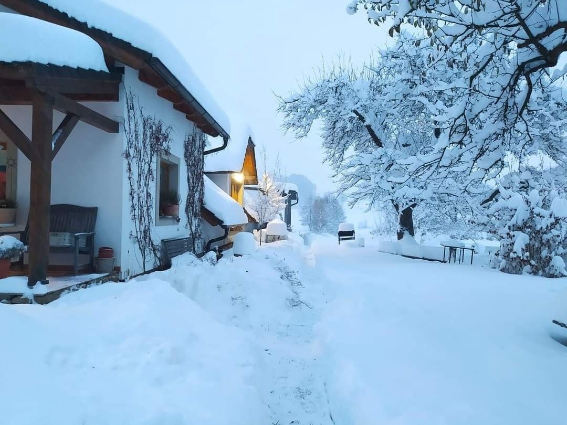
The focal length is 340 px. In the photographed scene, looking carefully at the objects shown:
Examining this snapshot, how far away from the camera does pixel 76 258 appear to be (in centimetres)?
487

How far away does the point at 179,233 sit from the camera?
330 inches

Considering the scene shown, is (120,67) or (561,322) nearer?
(561,322)

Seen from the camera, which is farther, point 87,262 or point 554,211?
point 554,211

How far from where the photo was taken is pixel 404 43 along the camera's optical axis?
11.6 meters

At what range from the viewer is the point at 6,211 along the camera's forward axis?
18.0 ft

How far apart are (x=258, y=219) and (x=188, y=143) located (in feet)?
53.7

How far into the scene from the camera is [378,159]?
11609 mm

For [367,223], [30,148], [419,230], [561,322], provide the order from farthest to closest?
[367,223] → [419,230] → [30,148] → [561,322]

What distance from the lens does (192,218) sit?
30.6 feet

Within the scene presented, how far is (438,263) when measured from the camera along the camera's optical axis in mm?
9742

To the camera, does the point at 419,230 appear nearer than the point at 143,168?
No

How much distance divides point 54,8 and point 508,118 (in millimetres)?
6759

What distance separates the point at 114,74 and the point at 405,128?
11.4 metres

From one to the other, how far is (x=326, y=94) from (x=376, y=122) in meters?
2.24

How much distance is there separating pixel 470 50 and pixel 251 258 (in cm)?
1033

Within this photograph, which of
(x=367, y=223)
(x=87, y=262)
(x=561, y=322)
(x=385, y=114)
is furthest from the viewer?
(x=367, y=223)

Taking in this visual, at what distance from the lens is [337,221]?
188 feet

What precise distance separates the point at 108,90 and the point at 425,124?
11.1 meters

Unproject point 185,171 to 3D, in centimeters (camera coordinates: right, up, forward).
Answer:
(-253, 106, 872)

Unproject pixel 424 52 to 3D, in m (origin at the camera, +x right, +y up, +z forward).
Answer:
(4.60, 5.21, 11.02)

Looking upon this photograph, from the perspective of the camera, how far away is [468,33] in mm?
3449

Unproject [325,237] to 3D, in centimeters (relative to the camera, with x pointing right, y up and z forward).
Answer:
(409, -241, 3281)
